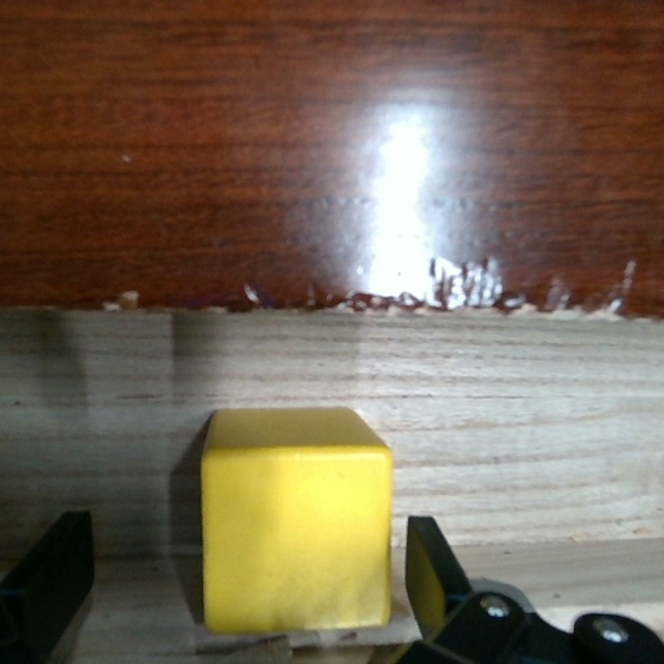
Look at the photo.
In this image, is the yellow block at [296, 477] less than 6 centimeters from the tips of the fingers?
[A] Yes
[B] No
[A] Yes
